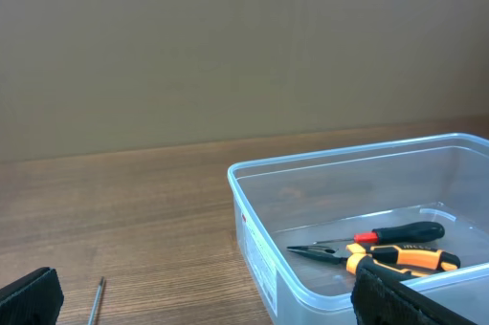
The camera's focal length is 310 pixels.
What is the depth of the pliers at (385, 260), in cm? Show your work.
Real size ≈ 13.7 cm
Edge pixels: (317, 260), (459, 262)
Size in the image = √((459 − 317)² + (262 − 260)²) = 142 px
Depth = focal length × real size / size in the image = 310 × 13.7 / 142 = 29.9 cm
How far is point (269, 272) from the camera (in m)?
0.232
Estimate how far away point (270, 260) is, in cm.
21.9
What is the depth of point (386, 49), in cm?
60.7
